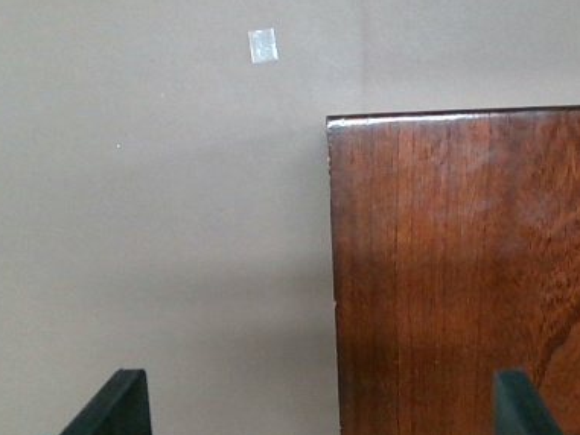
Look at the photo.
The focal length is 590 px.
<question>how far away is the surface at (156, 174) from the camera in this shot
(Unit: millimetres) Tell me briefly.</question>
<answer>567 millimeters from the camera.</answer>
<question>The surface at (507, 128) is it farther from camera than the surface at (75, 155)?</question>
<answer>No</answer>
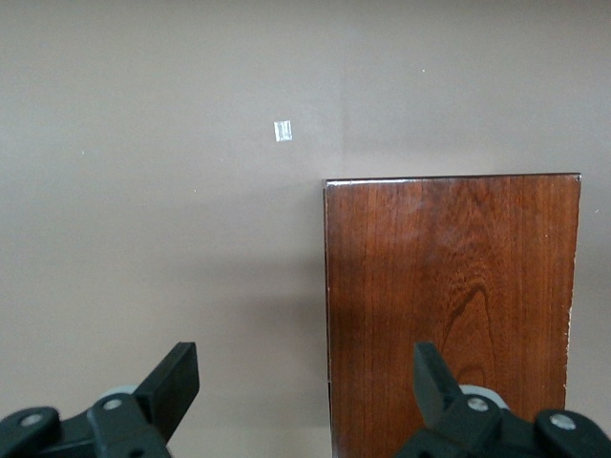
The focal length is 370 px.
<question>how far away is the surface at (86, 99) from the camera in this shot
(Unit: millimetres) Tell me briefly.</question>
<answer>563 millimeters from the camera.</answer>
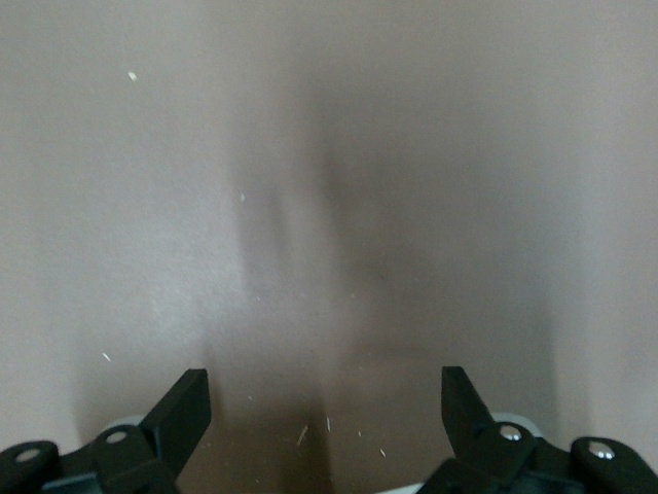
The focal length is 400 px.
<question>how far away is the surface at (376, 276) from the camera in this shot
(Unit: millimetres) Tell me briefly.</question>
<answer>247 millimeters from the camera.</answer>
